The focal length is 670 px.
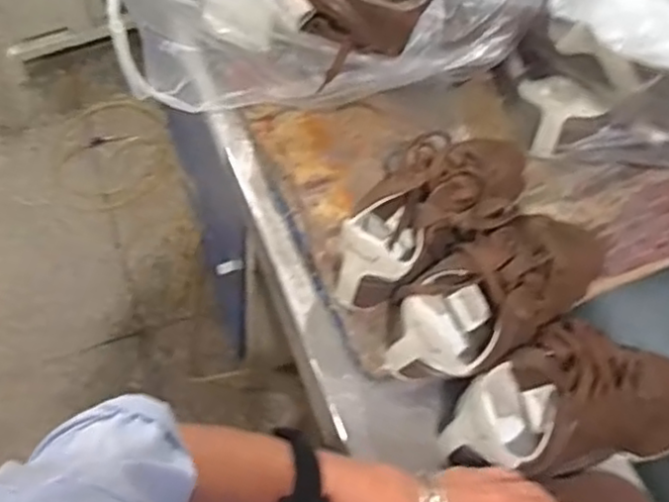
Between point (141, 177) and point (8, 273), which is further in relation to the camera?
point (141, 177)

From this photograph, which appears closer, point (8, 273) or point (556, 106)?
point (556, 106)

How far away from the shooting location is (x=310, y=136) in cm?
76.2

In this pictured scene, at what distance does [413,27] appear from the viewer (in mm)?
659

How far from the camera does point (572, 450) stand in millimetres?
608

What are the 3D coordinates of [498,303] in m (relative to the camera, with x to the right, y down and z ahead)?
(0.142, 0.045, 0.617)

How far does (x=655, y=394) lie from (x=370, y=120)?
0.39m

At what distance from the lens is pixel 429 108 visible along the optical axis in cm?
74.3

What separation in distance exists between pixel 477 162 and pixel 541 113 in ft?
0.37

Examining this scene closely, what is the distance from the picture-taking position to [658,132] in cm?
72.4

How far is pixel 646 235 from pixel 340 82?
0.36m

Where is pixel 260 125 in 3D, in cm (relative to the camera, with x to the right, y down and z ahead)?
(-8.6, -14.5, 75.9)

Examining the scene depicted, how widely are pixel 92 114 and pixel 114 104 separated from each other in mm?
57

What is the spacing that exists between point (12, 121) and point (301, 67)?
1.12 m

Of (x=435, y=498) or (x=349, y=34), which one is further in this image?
(x=349, y=34)

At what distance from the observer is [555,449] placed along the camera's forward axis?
603 millimetres

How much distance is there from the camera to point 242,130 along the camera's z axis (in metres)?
0.78

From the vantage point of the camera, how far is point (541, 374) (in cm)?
62.0

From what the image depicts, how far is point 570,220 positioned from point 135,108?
3.668 ft

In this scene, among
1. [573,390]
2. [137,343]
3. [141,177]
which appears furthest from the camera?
[141,177]

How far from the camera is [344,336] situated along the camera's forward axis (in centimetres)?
66.9

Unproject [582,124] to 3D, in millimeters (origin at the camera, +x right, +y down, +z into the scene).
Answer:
(256, -134, 732)

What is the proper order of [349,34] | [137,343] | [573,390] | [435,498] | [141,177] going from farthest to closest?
[141,177] → [137,343] → [349,34] → [573,390] → [435,498]
